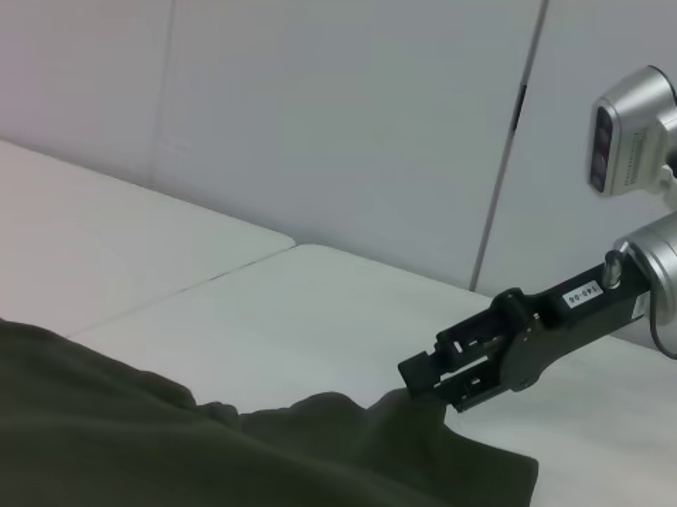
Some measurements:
Depth estimate for the spot at pixel (x=570, y=383), please.

Approximately 669 millimeters

How far is the spot at pixel (x=564, y=38) located from the spot at pixel (x=119, y=306)?

Approximately 442 millimeters

Is the spot at pixel (x=0, y=411) more distant from the camera than 950 millimeters? Reply YES or NO.

NO

I'd like the distance from the camera to the spot at pixel (x=564, y=38).

Approximately 759 millimeters

Check: the spot at pixel (x=271, y=310) nearer than 400 millimeters to camera? Reply YES or NO.

NO

How far back from the lens is the spot at pixel (x=344, y=351)?

Approximately 641 millimeters

